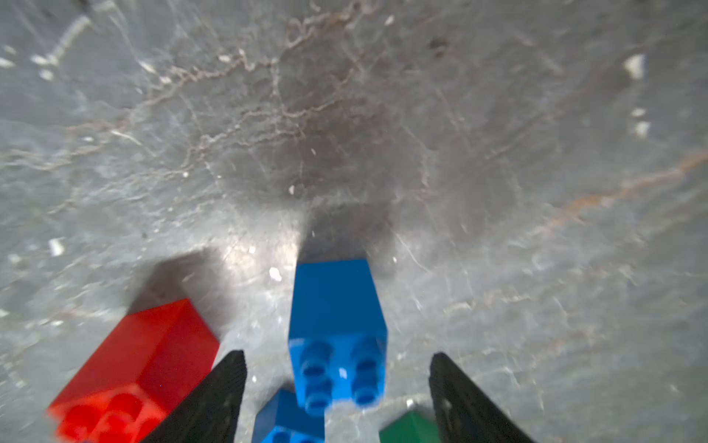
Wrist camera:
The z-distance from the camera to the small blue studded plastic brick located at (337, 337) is 0.079 m.
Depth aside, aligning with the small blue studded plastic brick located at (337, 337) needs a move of 0.002 m to the left and 0.022 m up.
